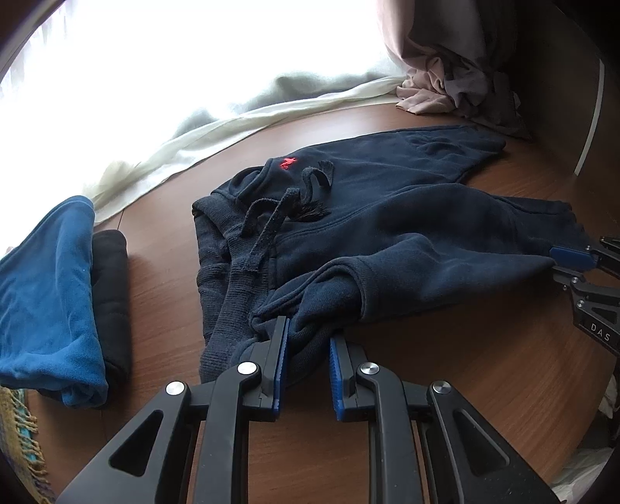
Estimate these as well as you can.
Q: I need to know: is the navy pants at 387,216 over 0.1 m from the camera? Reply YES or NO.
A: YES.
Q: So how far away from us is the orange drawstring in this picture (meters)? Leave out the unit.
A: No orange drawstring in view.
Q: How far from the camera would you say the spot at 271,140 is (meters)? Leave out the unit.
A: 0.366
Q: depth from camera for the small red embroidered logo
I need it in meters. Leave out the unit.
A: 0.251
